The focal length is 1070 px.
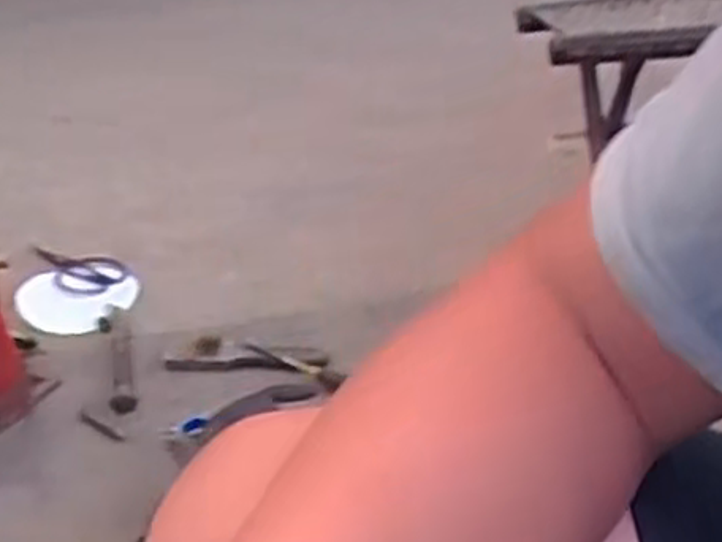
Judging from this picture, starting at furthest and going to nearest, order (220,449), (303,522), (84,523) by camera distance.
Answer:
(84,523) > (220,449) > (303,522)

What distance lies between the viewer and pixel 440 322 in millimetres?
396

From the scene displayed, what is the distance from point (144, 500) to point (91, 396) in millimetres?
240

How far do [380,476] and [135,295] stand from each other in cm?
126.2

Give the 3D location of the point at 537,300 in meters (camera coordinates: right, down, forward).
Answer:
(0.061, 0.011, 0.380)

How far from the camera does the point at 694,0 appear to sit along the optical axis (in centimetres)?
148.9

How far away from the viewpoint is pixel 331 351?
4.523ft

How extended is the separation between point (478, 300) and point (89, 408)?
98.8 centimetres

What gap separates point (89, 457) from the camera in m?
1.210

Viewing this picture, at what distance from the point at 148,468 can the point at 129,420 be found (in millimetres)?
108

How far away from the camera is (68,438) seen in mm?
1251

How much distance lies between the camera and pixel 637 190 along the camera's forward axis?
35.2 centimetres

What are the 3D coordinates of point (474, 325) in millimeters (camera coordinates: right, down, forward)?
(40, 20, 385)

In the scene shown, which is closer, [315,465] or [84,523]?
[315,465]

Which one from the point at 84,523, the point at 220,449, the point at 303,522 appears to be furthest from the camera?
the point at 84,523

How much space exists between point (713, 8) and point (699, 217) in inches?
48.95

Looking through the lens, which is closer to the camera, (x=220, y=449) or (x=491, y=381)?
(x=491, y=381)

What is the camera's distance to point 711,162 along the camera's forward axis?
0.329 meters

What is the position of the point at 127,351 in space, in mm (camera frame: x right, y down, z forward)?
(-316, 108, 1423)

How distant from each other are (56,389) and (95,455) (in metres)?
0.153

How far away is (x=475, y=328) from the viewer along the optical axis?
1.260ft

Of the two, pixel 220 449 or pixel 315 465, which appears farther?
pixel 220 449

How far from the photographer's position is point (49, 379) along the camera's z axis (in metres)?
1.347
